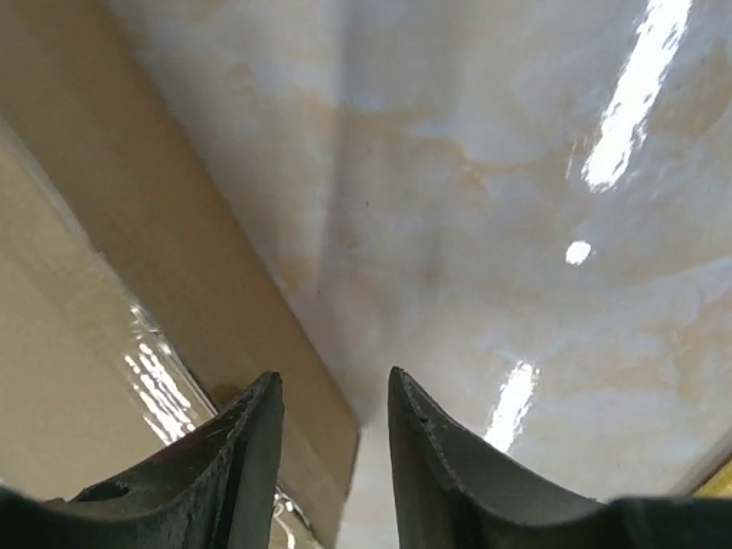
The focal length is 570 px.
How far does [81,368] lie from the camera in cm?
13.3

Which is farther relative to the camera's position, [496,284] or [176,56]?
[496,284]

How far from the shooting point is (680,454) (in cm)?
18.7

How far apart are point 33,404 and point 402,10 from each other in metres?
0.14

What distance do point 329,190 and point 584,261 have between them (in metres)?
0.07

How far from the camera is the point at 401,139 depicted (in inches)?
5.72

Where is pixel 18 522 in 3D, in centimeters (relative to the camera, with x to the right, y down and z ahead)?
(-2.3, 1.6, 3.5)

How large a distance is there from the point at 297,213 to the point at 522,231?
62 millimetres

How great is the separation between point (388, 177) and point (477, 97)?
30 millimetres

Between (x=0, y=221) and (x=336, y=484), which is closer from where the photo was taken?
(x=0, y=221)

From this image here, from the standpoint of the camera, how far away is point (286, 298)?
7.04 inches

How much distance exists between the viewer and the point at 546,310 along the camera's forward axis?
0.17 m

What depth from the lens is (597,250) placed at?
15.3cm

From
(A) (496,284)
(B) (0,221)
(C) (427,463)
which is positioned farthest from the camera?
(A) (496,284)

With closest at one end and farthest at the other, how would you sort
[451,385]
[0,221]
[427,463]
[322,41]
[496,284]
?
[427,463]
[0,221]
[322,41]
[496,284]
[451,385]

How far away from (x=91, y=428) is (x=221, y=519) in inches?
3.37

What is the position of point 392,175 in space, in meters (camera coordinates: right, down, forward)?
(0.007, -0.026, 0.151)

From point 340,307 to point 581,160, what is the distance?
80 millimetres

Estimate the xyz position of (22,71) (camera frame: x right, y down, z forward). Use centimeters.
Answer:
(-6.8, -4.0, 11.1)

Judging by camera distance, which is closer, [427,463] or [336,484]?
[427,463]

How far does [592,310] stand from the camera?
0.535ft

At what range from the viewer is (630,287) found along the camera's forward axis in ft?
0.52

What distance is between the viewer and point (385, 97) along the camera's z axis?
5.53 inches
